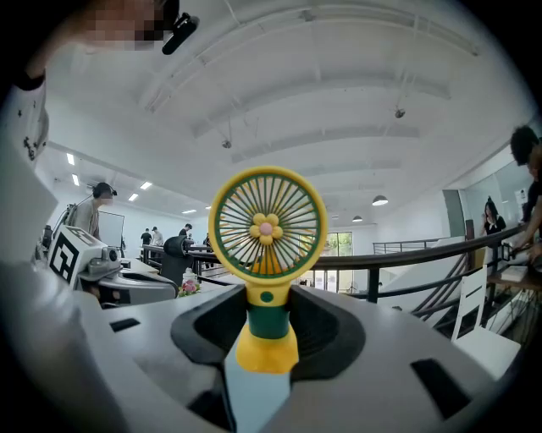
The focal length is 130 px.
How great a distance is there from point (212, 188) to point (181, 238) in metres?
2.811

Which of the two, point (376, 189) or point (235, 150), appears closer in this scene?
point (235, 150)

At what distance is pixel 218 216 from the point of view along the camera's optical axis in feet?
0.271

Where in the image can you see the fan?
(268,246)

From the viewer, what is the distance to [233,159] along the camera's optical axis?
3.636 m

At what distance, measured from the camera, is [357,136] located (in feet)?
8.178

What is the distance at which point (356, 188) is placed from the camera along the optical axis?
463.6cm

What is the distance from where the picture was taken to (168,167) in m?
2.110

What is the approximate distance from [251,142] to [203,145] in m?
1.260

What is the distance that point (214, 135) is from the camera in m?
2.565

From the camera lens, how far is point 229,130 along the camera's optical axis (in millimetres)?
2388

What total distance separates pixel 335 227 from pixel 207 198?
19.451ft

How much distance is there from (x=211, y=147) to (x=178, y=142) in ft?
2.862

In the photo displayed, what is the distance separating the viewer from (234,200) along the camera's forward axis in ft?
0.262

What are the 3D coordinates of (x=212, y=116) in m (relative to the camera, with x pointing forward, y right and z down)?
(2.074, -1.189, -2.161)

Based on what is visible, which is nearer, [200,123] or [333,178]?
[200,123]

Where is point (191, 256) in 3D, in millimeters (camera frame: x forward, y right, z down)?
(843, -583, 265)
